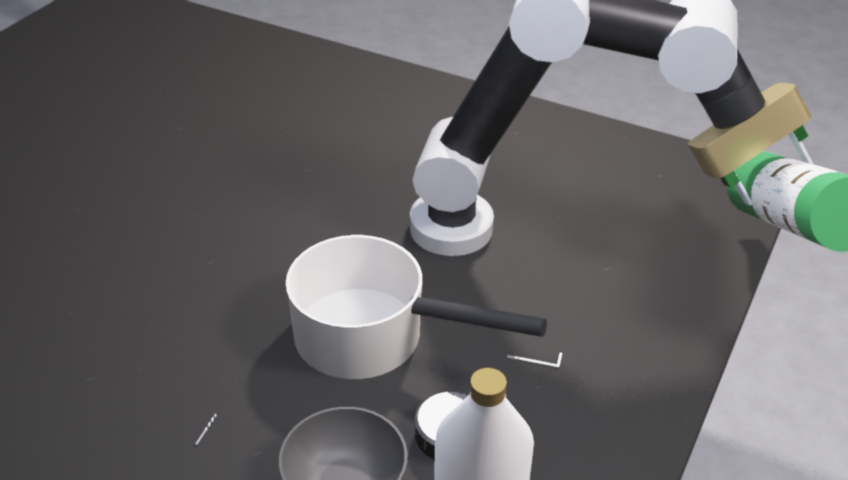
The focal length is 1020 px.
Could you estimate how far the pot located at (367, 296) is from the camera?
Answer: The depth of the pot located at (367, 296) is 1.39 m.
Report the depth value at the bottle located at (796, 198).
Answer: From the lens, the bottle located at (796, 198) is about 1.20 m away.
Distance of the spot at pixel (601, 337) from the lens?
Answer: The spot at pixel (601, 337) is at a depth of 1.34 m.
